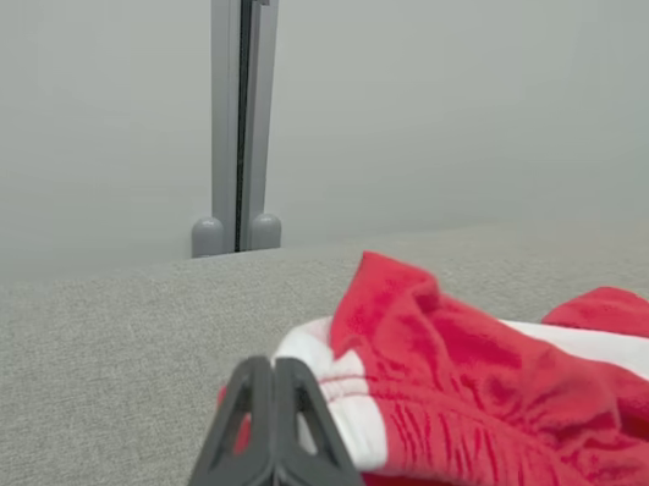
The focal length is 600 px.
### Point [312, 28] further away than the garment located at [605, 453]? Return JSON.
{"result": true}

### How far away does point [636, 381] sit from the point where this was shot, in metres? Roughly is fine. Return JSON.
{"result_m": 0.18}

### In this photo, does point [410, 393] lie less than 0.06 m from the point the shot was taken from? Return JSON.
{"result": false}

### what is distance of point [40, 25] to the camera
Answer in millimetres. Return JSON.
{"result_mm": 563}

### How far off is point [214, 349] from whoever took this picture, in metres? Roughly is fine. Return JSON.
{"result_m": 0.29}

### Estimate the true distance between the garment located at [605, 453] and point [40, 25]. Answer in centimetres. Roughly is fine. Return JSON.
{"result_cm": 58}

